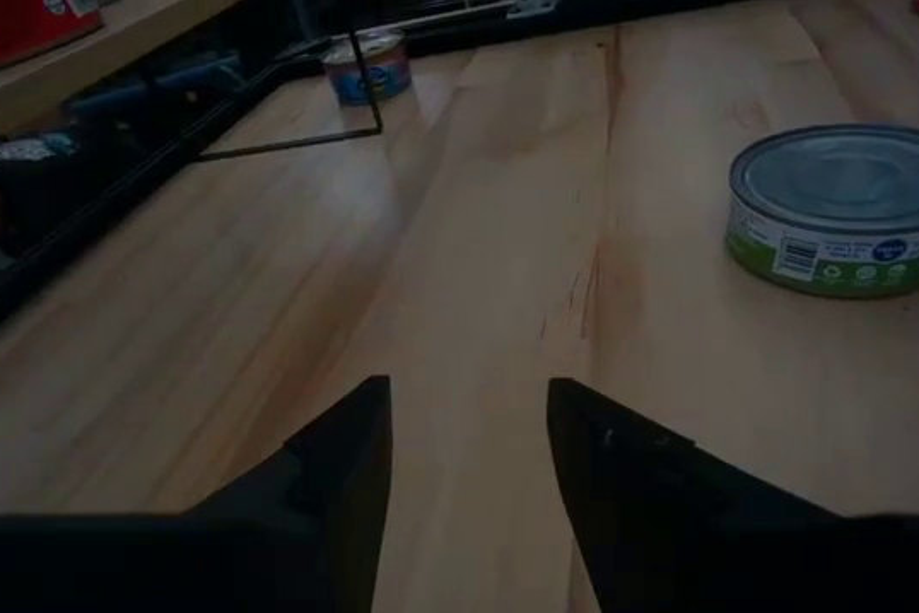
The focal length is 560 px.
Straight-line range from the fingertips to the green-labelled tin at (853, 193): 8 in.
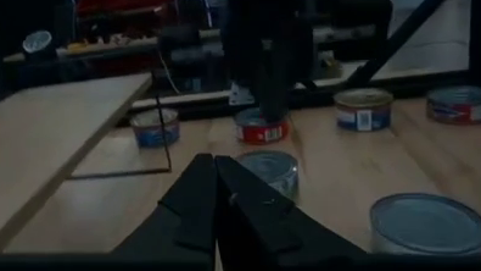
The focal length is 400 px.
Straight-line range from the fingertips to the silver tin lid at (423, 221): 12 in.
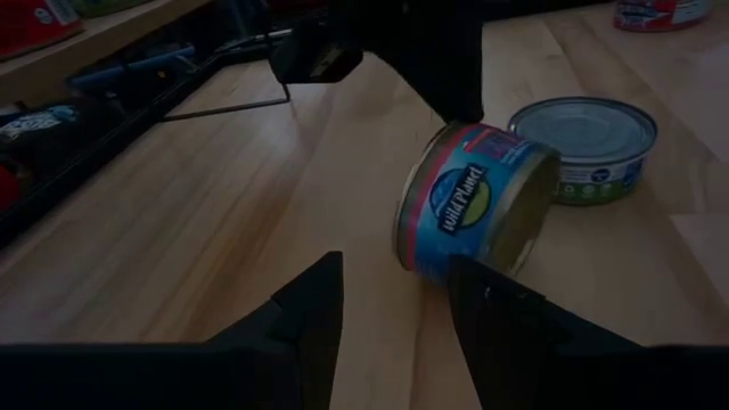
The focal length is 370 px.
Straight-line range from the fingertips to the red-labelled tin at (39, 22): 10 in.
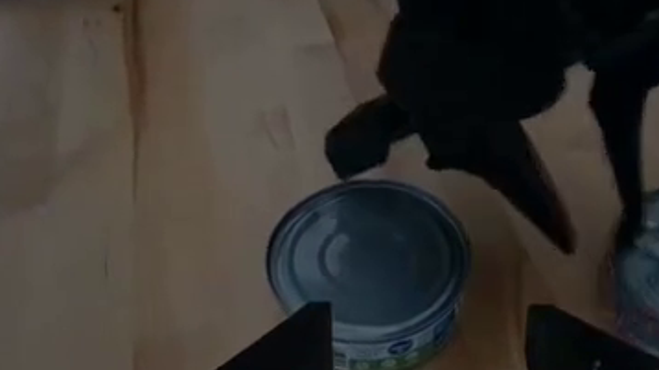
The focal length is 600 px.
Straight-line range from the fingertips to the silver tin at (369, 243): 6 in.
